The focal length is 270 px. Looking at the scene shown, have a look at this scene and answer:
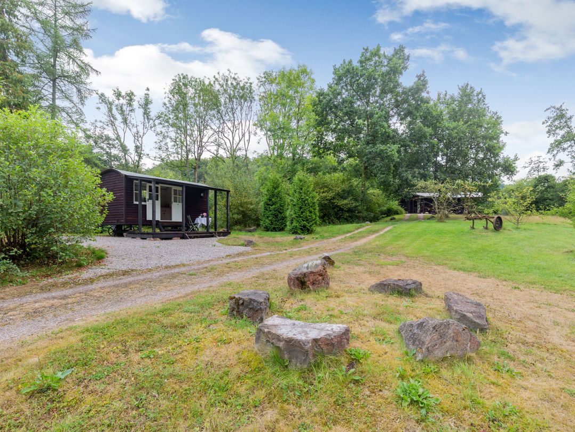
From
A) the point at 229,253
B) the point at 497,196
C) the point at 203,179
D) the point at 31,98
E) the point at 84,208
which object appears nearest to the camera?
the point at 84,208

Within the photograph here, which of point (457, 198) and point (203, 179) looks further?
point (203, 179)

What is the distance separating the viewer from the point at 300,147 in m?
25.8

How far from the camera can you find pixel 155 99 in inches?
1134

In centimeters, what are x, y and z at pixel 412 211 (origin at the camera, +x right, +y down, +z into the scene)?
(1647, -62, 3527)

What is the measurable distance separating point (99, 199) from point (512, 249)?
1430 centimetres

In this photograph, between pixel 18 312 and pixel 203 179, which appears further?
pixel 203 179

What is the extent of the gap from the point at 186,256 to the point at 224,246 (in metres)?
2.92

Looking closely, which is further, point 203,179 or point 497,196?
point 203,179

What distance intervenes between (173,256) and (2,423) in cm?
781

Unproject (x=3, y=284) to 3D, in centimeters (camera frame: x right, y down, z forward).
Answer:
(-617, 149, 579)

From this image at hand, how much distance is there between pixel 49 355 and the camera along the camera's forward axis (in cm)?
285

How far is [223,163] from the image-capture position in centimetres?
3114

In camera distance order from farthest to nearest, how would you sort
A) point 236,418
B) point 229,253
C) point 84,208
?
point 229,253
point 84,208
point 236,418

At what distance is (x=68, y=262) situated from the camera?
7.55m

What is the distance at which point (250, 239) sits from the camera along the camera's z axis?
554 inches

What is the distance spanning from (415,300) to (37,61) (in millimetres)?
24134

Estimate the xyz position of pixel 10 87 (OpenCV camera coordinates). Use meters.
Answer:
(-14.08, -6.50, 13.54)

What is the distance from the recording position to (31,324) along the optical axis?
3.82 metres

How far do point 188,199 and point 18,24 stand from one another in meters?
13.5

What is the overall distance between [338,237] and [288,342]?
14.0 m

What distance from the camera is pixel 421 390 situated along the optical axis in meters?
2.28

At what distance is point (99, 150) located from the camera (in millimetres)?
26967
